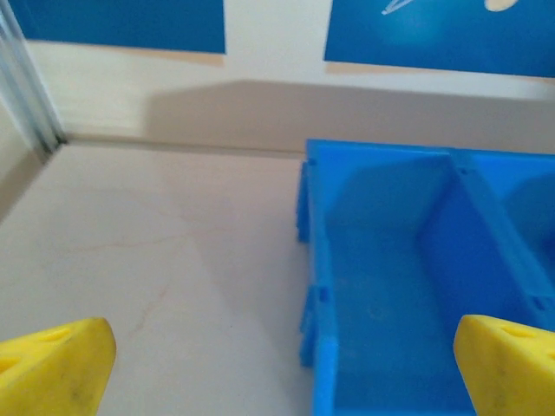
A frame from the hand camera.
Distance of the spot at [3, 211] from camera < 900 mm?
Yes
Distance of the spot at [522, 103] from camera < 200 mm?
No
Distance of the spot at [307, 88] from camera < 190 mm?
No
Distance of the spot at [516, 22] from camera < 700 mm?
Yes
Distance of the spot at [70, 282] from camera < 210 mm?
No
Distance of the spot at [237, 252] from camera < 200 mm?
No
